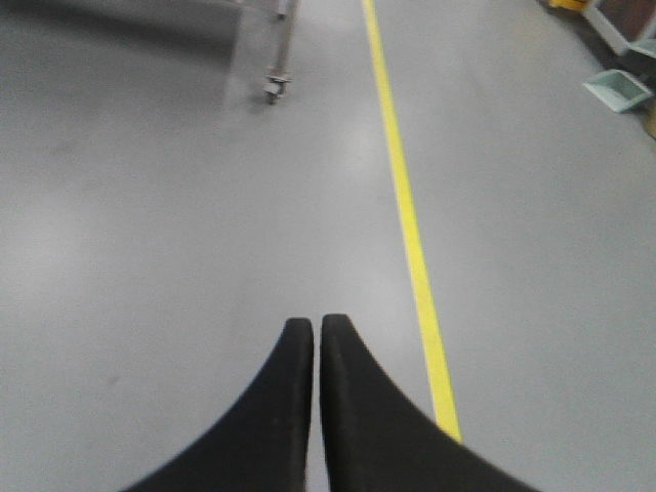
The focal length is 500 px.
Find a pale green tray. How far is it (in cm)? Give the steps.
Location: (618, 88)
Endpoints: (598, 74), (639, 106)
Size in pixels = √((639 - 598)² + (106 - 74)²) = 52 px
Real size ≈ 28.2 cm
Distance = focal length · real size / size in pixels = 500 · 28.2 / 52 = 271.2 cm
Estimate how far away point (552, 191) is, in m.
2.022
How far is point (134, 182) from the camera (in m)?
1.496
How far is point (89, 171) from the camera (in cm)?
148.6
